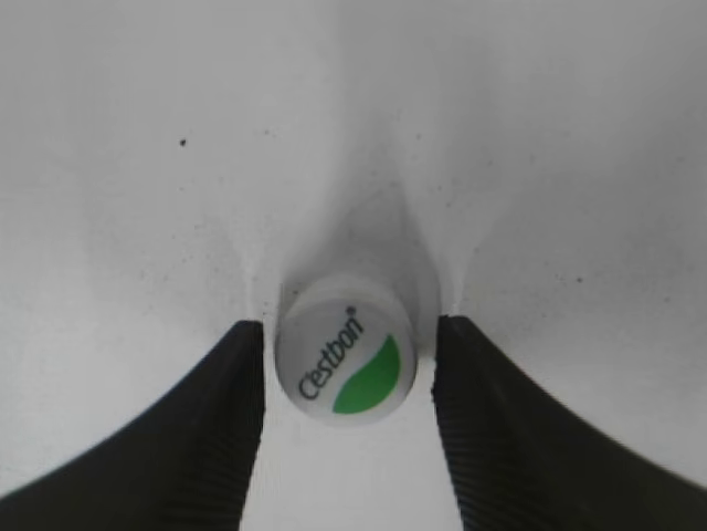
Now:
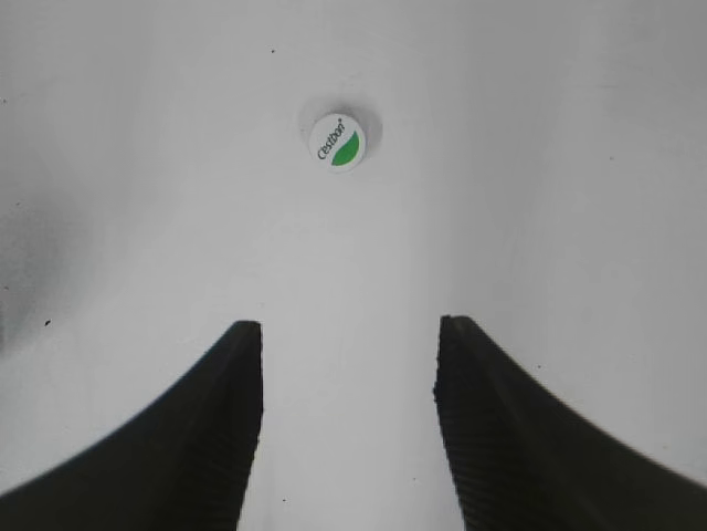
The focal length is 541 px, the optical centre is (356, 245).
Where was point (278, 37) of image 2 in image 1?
[186, 100]
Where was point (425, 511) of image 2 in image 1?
out of view
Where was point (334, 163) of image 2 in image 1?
[340, 401]
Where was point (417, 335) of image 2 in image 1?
out of view
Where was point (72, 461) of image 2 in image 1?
on the gripper
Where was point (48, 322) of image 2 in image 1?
out of view
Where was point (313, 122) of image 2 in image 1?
[286, 293]
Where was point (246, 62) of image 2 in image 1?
[115, 165]
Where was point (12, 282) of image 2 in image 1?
out of view
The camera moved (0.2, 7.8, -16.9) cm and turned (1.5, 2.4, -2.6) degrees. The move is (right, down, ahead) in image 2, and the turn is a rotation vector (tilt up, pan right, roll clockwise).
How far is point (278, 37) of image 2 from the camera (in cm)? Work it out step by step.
Same point in image 1: (186, 100)
Lens distortion: small
Without the rotation = (186, 100) rotated by (-1.5, -2.4, 2.6) degrees = (169, 105)
Shift in x = 169 - 278 = -109 px
Pixels from centre = 169 - 356 = -187 px
Depth = (focal length · move right - pixels from centre · move ahead) / shift = (541 · 0.2 - (-187) · (-16.9)) / (-109) = (108.2 - 3160.3) / (-109) = -3052.1 / (-109) = 28.0 cm
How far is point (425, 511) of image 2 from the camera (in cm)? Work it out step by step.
Same point in image 1: out of view, so can't triangulate
Estimated depth ≈ 34.1 cm
